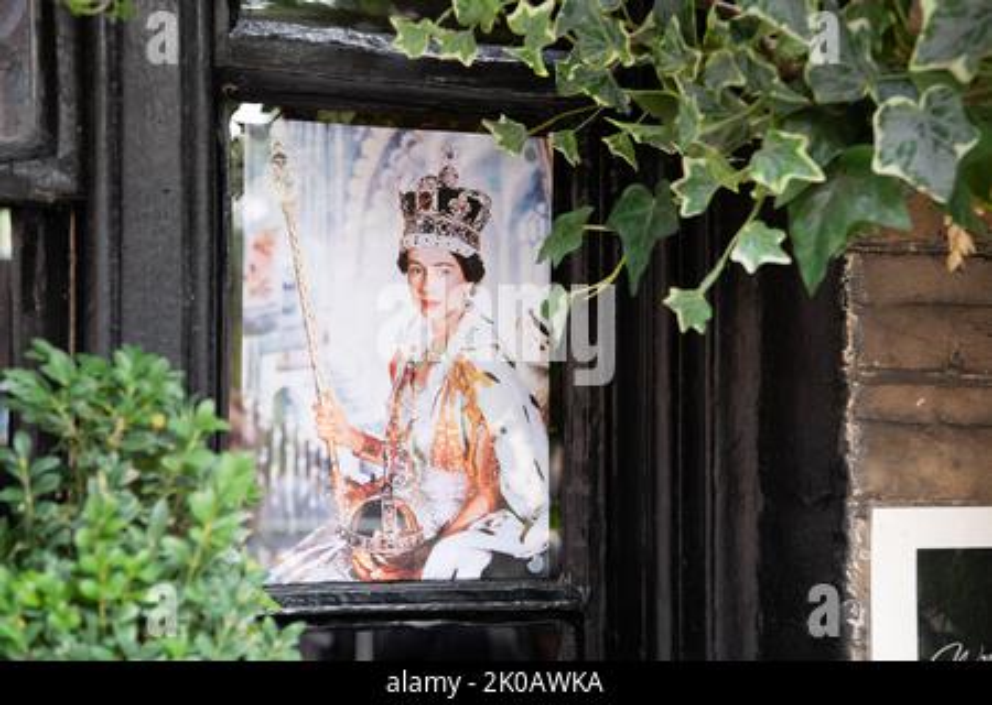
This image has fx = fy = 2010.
distance from camera to the point at (333, 168)? Report lengths in metres.
Answer:
1.79
Estimate how far from the lens the framed portrait photo seen at (393, 353) is. Report lengths in metres.
Answer:
1.80
Depth of the green leaf seen at (843, 212) from the viewer? Report lengths in metres.
Answer:
1.39
Is the point at (325, 16) less than 0.91 metres out from the lens? Write 1 for yes and 0 for no.
Answer:
0
Work out how far the green leaf seen at (843, 212) is from the framed portrait photo seen at (393, 353). Report lengths in metres.
Answer:
0.54
how about the point at (270, 419), is it farther than 1 metre from the camera
Write 1 for yes and 0 for no.
Answer:
1
Range to the point at (962, 424)? Report lengths in metres.
Answer:
1.67
Between the point at (325, 16) and the point at (270, 419), what's the distance? Report lengths in metres.
Answer:
0.35
